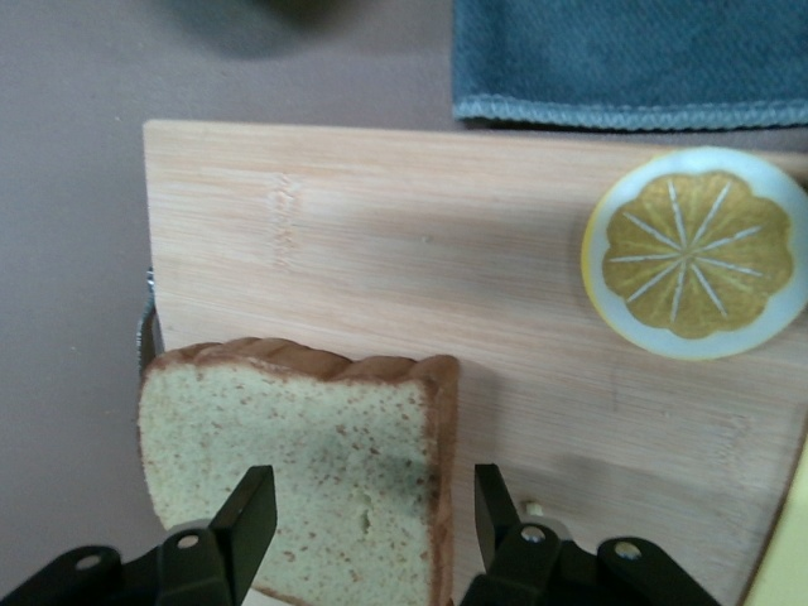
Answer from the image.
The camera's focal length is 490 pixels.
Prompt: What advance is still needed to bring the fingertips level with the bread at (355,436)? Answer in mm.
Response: 13 mm

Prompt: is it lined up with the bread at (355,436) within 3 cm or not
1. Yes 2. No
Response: 1. Yes

